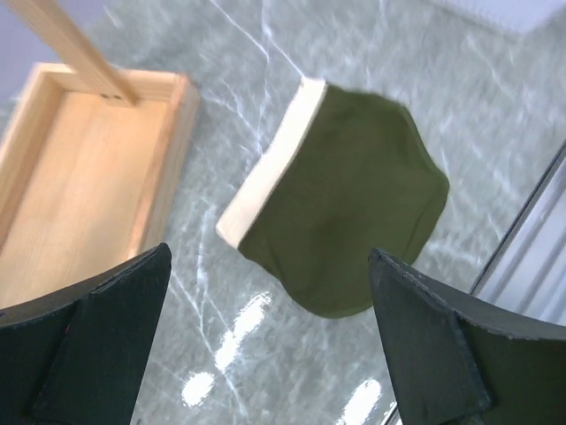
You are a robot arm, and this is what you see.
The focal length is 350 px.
From where the camera sits, does pixel (356, 34) lie nearer than pixel (105, 294)? (Y/N)
Answer:
N
What is the depth value of pixel (187, 124) (cm)?
Answer:
47
camera to pixel (83, 216) distance pls
I need it in cm.
Answer:
47
